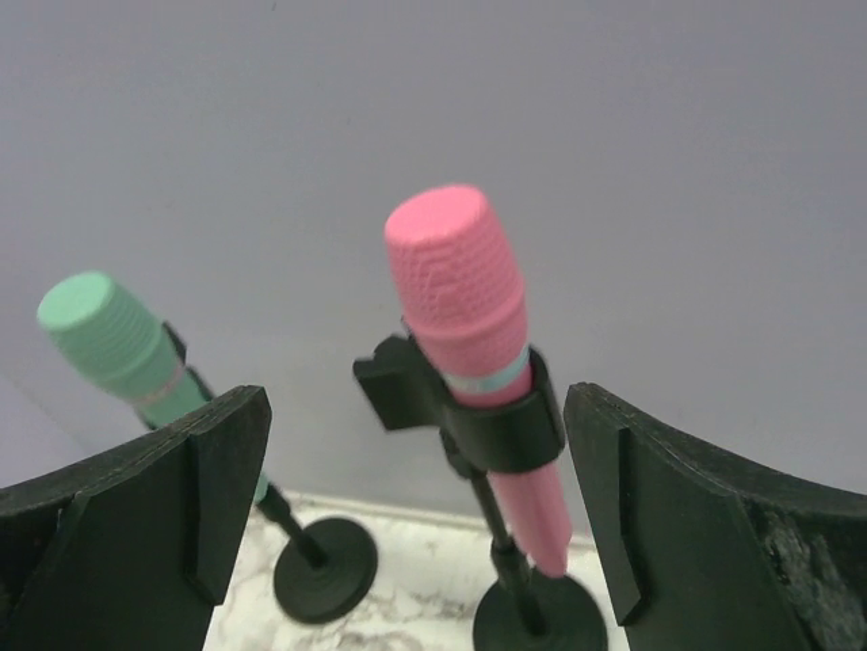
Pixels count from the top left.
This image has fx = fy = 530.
Moving straight at a fixed speed, which of the green mic at 110,338 or the pink mic at 458,281 would take the camera more seconds to touch?
Answer: The green mic
If the robot visits the pink mic at 458,281 first and then the green mic at 110,338, which way does it travel between them, right or left?
Answer: Left
In this frame rotated by 180 degrees, is the black plastic clip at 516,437 to the right or left of the green mic at 110,338?
Answer: Left
At a constant speed, which of the green mic at 110,338 or the pink mic at 458,281 would the camera reach sooner if heading straight for it?
Answer: The pink mic
